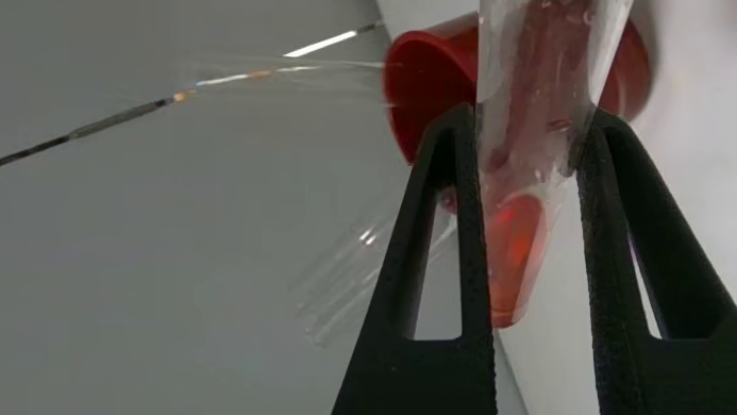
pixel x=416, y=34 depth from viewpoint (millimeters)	259
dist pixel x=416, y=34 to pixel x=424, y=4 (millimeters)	157
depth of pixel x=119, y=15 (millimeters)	398
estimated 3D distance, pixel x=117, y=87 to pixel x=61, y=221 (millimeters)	78
